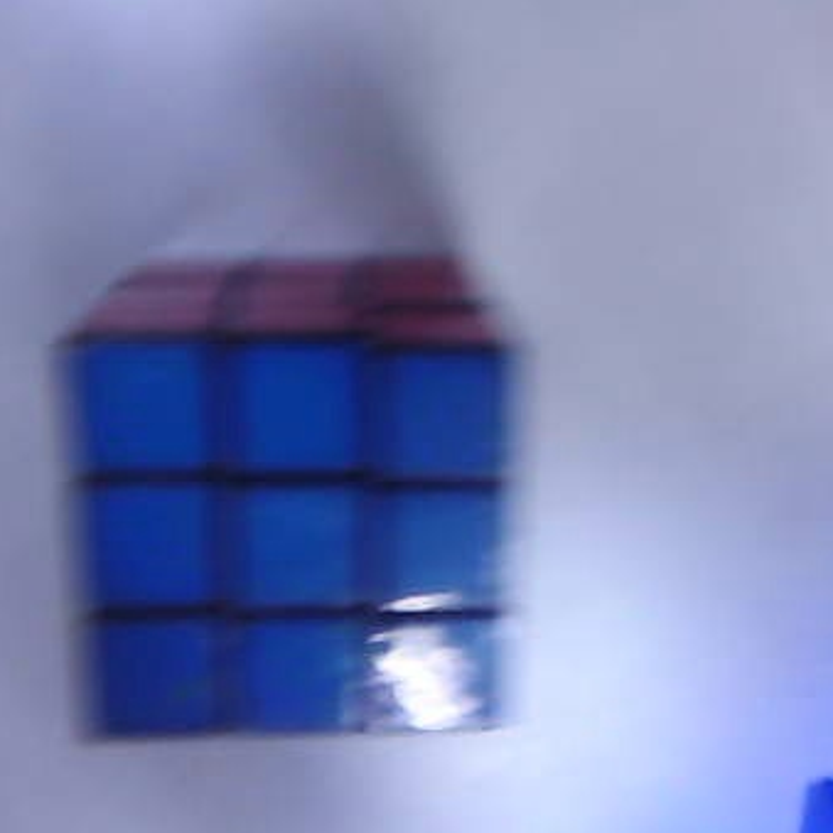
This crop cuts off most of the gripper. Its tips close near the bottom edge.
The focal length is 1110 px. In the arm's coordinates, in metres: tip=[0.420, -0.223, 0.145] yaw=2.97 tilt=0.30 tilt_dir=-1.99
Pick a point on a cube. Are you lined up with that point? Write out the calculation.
Cube: pixel (293, 504)
Where the gripper would land: (382, 535)
Gap right in the picture ≈ -0.012 m
Gap up in the picture ≈ 0.005 m
Picture right, in the arm's axes = (cos(yaw), sin(yaw)) = (cos(2.97), sin(2.97)) = (-0.985, 0.171)
Picture up, in the arm's axes = (-sin(yaw), cos(yaw)) = (-0.171, -0.985)
Move = gap right · picture right + gap up · picture up = -0.012 · (-0.985, 0.171) + 0.005 · (-0.171, -0.985) = (0.011, -0.007) m
Target = tip + move = (0.420, -0.223) + (0.011, -0.007) = (0.431, -0.230) m
Length of the move = √(0.011² + (-0.007)²) = 0.013 m
Lined up (within 0.02 m)? 0.013 < 0.02, so yes
